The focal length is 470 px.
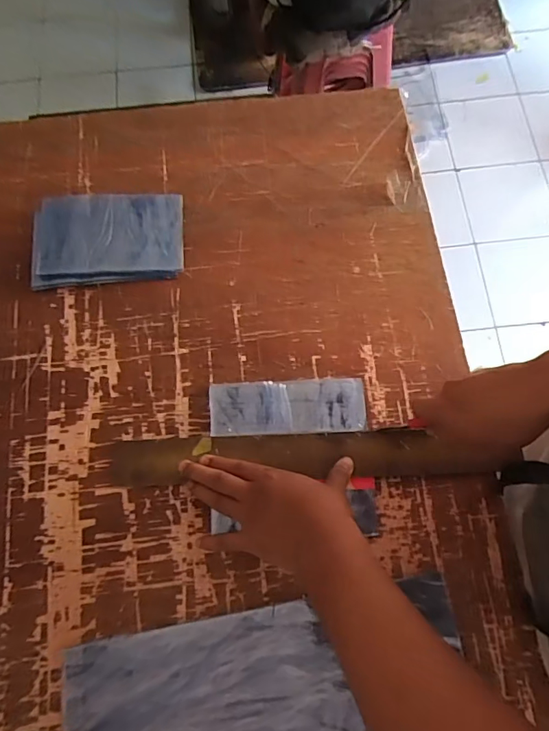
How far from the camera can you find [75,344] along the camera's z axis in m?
0.542

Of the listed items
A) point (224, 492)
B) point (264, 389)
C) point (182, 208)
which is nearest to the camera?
point (224, 492)

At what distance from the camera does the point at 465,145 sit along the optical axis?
5.727 ft

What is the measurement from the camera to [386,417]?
523 millimetres

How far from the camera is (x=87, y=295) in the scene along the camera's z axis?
557mm

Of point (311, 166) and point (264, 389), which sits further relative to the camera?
point (311, 166)

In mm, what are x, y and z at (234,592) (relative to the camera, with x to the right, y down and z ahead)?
(-40, 226, 467)

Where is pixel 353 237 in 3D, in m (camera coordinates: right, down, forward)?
(0.098, -0.160, 0.586)

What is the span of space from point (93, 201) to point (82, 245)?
0.189 ft

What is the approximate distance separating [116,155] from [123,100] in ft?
5.551

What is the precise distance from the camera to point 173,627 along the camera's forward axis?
0.456 m

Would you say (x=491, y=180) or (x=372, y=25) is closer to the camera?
(x=372, y=25)

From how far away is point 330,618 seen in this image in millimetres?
306

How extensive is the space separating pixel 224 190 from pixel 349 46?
0.815 m

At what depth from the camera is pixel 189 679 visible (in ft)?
1.436

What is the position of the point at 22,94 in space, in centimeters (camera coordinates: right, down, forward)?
(-103.7, -111.9, 193.0)

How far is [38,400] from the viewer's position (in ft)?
1.713

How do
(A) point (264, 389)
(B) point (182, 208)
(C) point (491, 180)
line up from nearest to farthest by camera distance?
(A) point (264, 389), (B) point (182, 208), (C) point (491, 180)

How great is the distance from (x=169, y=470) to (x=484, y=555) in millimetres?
339

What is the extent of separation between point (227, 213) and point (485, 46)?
6.234ft

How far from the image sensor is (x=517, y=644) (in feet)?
1.516

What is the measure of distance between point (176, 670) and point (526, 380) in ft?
1.350
